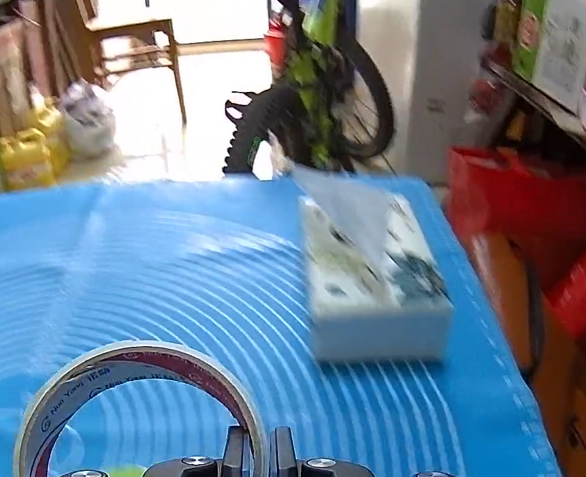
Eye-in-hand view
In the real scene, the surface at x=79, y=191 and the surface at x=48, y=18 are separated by 58.1 inches, point to point.
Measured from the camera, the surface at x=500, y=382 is 12.3 inches away.
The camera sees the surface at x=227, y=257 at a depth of 16.8 inches.
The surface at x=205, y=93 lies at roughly 89.6 inches from the camera.
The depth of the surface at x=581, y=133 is 28.8 inches.
